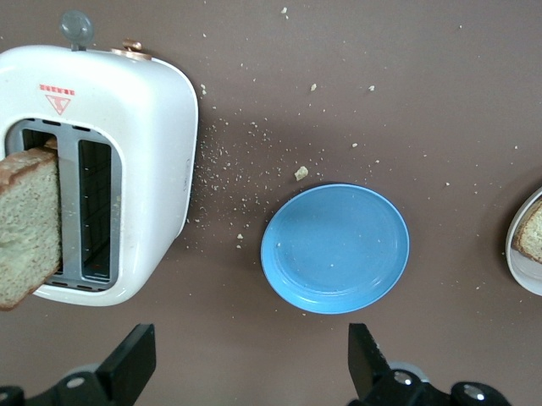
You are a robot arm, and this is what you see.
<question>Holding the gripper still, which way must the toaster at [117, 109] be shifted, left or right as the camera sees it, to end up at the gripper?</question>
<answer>right</answer>
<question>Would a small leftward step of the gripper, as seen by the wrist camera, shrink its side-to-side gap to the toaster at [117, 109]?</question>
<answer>yes</answer>
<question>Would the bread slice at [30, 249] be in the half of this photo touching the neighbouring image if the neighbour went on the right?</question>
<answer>no</answer>
